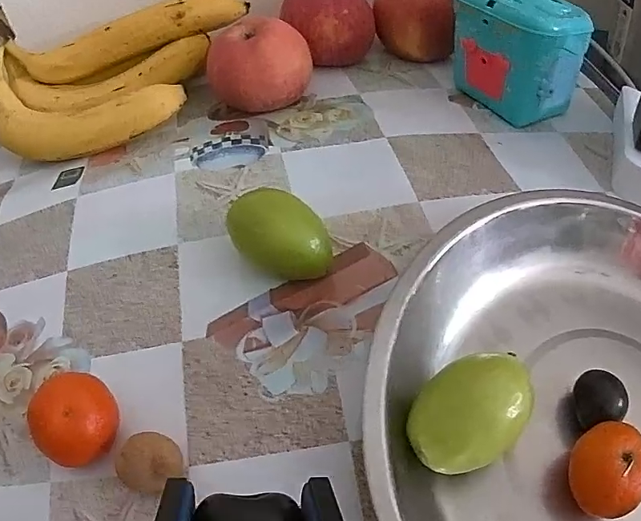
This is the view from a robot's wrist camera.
* **distance between the point at 425,67 and the point at 207,151 (millimetres):** 198
* **foreground pick, the point at 207,151 vs the point at 396,297:** point at 396,297
* **the point at 117,179 distance from the point at 80,50 (millimetres):** 128
* **distance from camera to the point at 108,511 (millimetres):** 170
* **farther from viewpoint the point at 425,67 vs the point at 80,50:** point at 425,67
* **camera-to-point at 117,179 distance (millimetres):** 303
* **real distance the point at 396,297 to the point at 187,122 (millimetres):** 230
* **the point at 187,122 z-depth (millimetres):** 347
